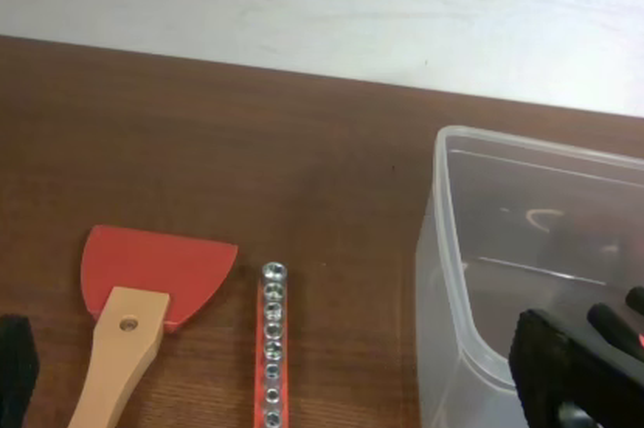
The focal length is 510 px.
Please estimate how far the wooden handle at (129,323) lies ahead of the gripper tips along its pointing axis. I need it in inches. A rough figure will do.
Around 5 inches.
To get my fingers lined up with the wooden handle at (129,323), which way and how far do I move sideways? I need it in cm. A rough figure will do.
Left 8 centimetres.
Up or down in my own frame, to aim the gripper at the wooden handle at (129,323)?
Down.
